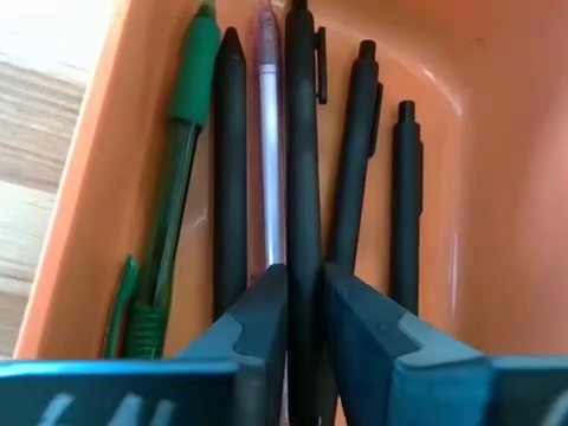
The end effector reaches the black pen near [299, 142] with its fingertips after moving 0.1 in to the left, 1.4 in up and 0.6 in forward.
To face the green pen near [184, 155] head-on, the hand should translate 1.4 in to the left and 1.3 in up.
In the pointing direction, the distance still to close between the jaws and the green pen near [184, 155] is 0.5 in.
